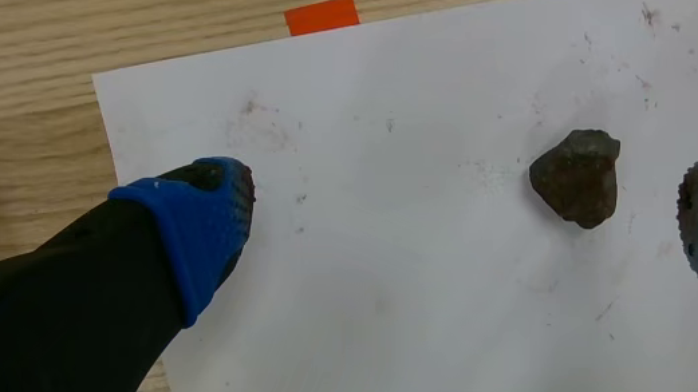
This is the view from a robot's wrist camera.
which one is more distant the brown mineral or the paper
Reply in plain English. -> The paper is more distant.
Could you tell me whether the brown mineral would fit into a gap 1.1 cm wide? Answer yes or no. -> No
